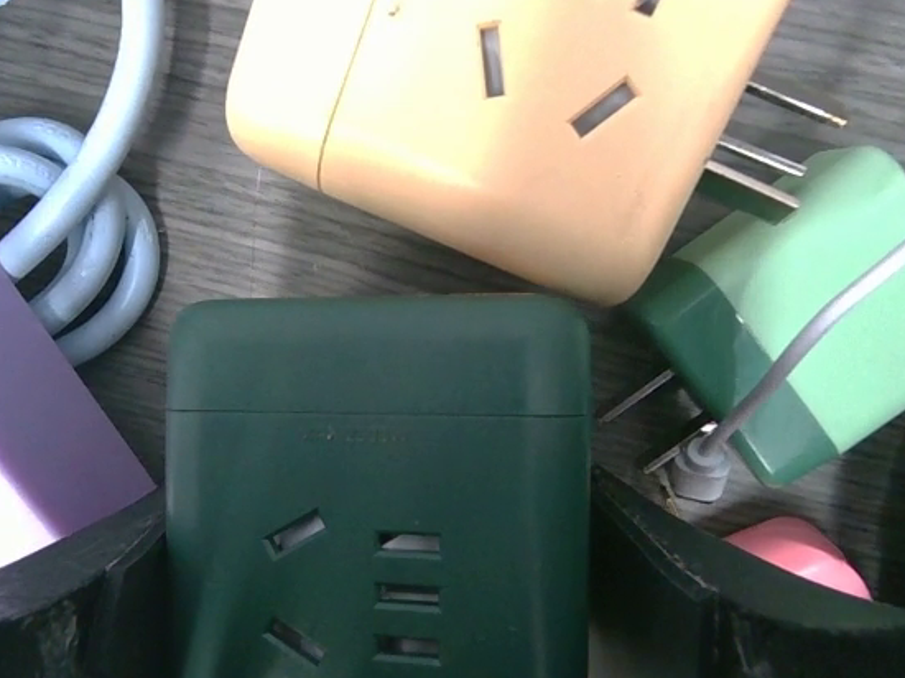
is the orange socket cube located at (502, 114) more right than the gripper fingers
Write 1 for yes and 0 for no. 1
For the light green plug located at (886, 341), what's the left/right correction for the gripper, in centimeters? 7.6 to the right
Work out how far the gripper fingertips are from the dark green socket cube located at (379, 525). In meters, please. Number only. 0.064
